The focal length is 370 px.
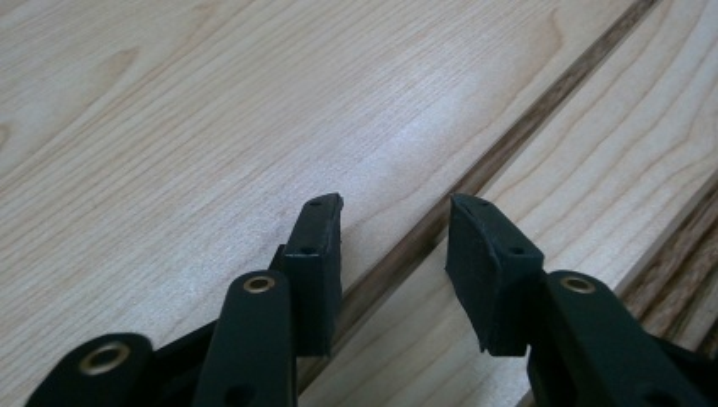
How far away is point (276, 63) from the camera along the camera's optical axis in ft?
0.45

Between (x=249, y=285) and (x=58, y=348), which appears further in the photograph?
(x=58, y=348)

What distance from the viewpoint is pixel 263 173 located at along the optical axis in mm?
120

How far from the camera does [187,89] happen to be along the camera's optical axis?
13.2 centimetres

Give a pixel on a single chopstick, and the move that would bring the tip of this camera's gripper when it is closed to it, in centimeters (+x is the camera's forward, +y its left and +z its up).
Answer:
(517, 134), offset (1.2, -4.4, 3.0)

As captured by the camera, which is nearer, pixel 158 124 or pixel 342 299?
pixel 342 299

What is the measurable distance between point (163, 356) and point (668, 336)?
12.3 cm

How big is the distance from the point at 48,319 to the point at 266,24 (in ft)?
0.40

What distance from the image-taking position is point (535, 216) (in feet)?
0.37

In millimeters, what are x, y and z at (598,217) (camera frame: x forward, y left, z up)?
(114, -75, -5)

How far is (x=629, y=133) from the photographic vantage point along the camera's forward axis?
4.89 inches

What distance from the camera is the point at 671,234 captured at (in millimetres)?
111

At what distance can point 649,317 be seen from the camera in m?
0.10

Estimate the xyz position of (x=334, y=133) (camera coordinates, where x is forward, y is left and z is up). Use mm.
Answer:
(125, 8, 24)

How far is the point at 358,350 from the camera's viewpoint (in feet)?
0.33

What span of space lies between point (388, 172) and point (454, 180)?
0.071 feet

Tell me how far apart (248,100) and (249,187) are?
1.32 inches

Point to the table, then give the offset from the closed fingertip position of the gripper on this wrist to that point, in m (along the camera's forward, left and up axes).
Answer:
(170, 128), offset (0.014, 0.076, 0.033)

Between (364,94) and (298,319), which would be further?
(364,94)
